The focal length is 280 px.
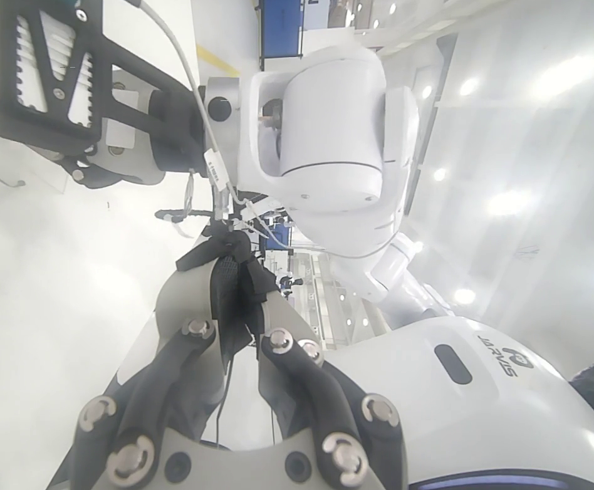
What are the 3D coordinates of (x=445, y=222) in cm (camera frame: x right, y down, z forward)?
(265.9, -37.3, 590.2)

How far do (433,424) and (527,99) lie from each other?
584.1 centimetres

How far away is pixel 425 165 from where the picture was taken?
625.8 centimetres

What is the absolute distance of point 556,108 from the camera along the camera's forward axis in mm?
4597

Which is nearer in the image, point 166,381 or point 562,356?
point 166,381

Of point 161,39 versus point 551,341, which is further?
point 551,341

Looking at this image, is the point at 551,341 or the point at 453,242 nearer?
the point at 551,341

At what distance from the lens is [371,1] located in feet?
18.994

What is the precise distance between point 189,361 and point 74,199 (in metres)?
0.304

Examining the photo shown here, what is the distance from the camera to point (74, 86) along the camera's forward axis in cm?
10.5

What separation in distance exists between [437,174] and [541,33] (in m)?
2.101

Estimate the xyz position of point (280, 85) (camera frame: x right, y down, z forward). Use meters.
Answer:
(-0.015, -0.114, 0.215)

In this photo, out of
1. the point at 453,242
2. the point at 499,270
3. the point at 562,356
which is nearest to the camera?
the point at 562,356

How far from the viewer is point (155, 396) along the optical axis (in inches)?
2.50

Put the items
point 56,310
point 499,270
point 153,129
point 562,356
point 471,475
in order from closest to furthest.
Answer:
point 153,129 < point 56,310 < point 471,475 < point 562,356 < point 499,270

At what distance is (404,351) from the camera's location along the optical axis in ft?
1.584

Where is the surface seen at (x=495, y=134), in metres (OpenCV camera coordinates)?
(2.982, -1.670, 5.207)

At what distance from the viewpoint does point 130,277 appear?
0.380 meters

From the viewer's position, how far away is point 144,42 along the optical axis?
43.8cm

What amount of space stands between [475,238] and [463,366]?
5741mm

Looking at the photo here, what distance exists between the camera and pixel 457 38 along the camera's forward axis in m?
5.733

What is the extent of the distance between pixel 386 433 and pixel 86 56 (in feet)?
0.571

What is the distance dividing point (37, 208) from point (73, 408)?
0.733ft
